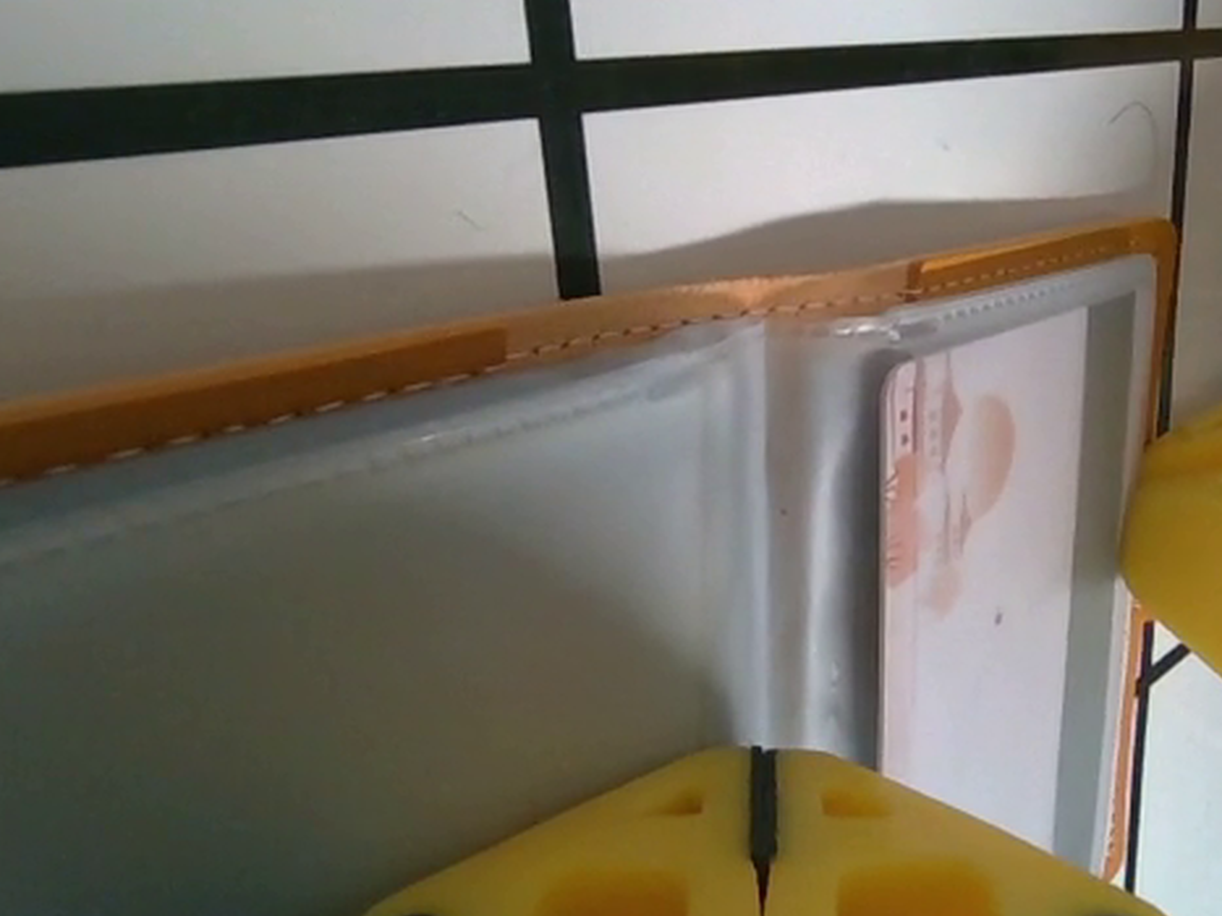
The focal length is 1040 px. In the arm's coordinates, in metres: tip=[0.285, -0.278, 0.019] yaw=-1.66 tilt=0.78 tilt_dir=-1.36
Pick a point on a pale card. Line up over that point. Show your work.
Pale card: at (990, 582)
Where the gripper would land: (681, 752)
Gap right in the picture ≈ 0.032 m
Gap up in the picture ≈ 0.013 m
Picture right, in the arm's axes = (cos(yaw), sin(yaw)) = (cos(-1.66), sin(-1.66)) = (-0.089, -0.996)
Picture up, in the arm's axes = (-sin(yaw), cos(yaw)) = (0.996, -0.089)
Move = gap right * picture right + gap up * picture up = 0.032 * (-0.089, -0.996) + 0.013 * (0.996, -0.089) = (0.010, -0.033) m
Target = tip + move = (0.285, -0.278) + (0.010, -0.033) = (0.295, -0.311) m
Distance to move = sqrt(0.010^2 + (-0.033)^2) = 0.034 m
Lined up to begin with (within 0.02 m)? 0.034 >= 0.02, so no
